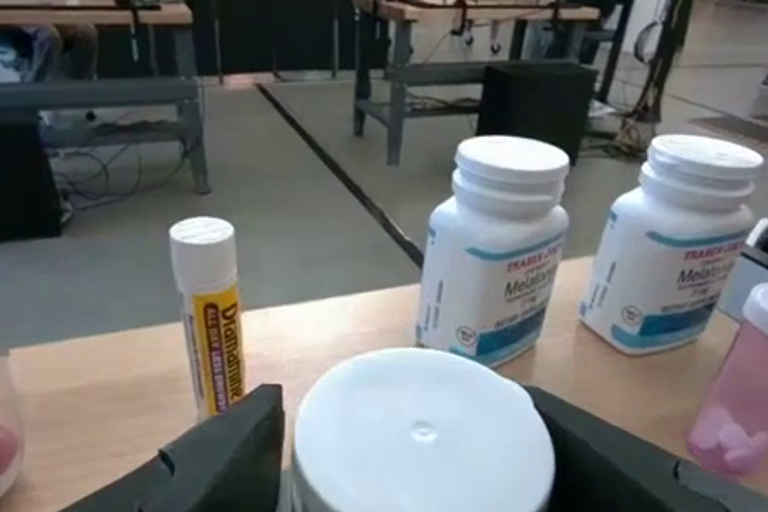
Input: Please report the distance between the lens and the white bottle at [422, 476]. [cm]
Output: That's 8 centimetres.
